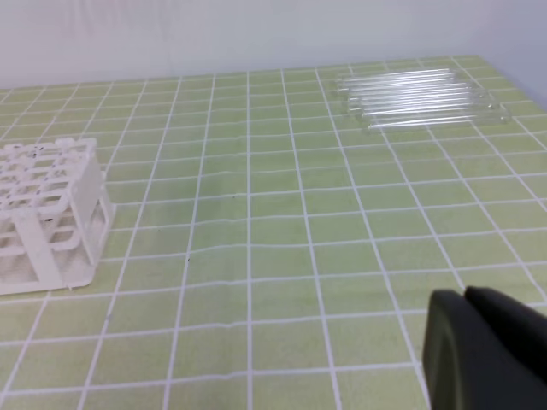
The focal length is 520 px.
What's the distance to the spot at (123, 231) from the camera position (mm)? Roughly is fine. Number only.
424
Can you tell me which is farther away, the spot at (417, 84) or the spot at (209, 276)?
spot at (417, 84)
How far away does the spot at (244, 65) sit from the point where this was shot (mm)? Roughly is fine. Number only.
741
